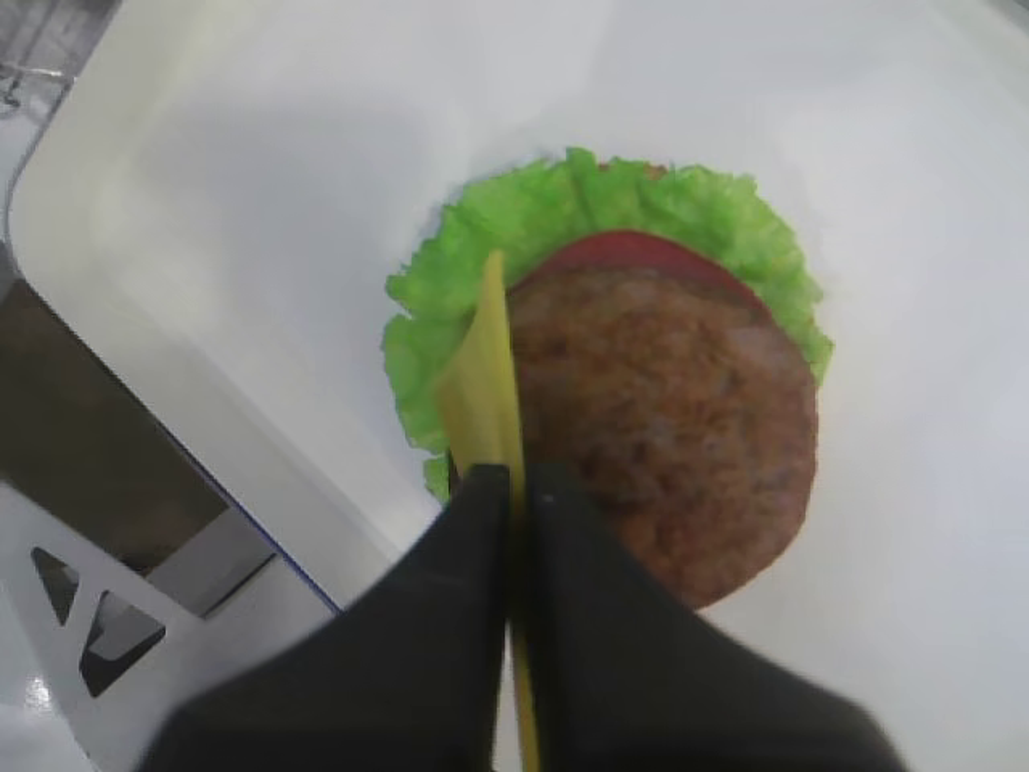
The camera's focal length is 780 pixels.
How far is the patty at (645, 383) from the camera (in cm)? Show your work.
Actual size ≈ 8.7 cm
Edge pixels: (530, 278), (799, 525)
Size in the image = √((799 - 530)² + (525 - 278)²) = 365 px
Distance = focal length × actual size / size in the image = 780 × 8.7 / 365 = 18.6 cm
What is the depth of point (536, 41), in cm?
22.9
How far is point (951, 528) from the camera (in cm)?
21.1
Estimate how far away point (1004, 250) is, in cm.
20.1
